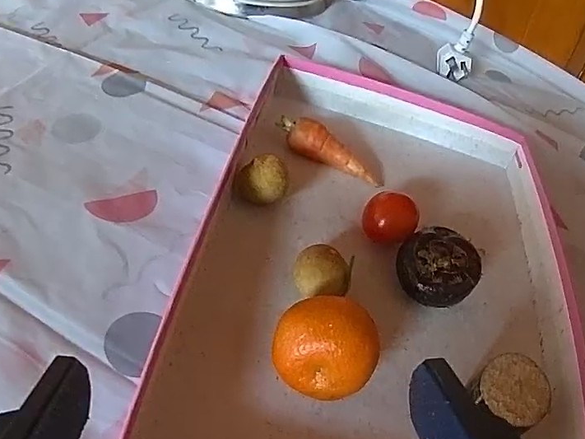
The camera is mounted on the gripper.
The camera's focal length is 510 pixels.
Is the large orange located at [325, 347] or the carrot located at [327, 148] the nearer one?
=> the large orange
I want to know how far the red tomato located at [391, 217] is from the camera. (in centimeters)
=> ~24.3 centimeters
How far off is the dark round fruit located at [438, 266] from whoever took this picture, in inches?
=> ~8.8 inches
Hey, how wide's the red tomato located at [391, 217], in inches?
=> ~1.2 inches
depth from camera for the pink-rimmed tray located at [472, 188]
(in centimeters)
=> ~30.9 centimeters
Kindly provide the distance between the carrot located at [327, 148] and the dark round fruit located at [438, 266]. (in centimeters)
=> ~9.8 centimeters
